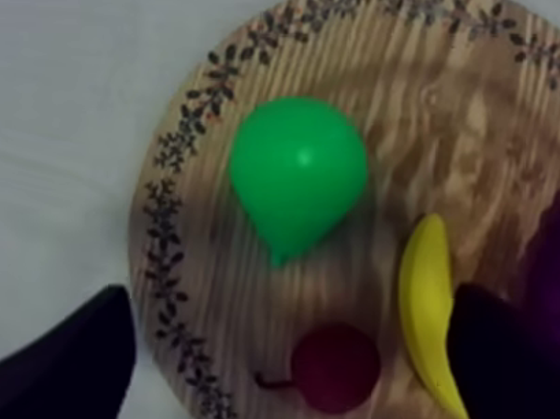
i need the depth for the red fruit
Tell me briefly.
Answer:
Approximately 26.9 centimeters.
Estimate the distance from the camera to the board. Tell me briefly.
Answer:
About 29.2 centimeters.
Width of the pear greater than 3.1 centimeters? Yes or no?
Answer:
yes
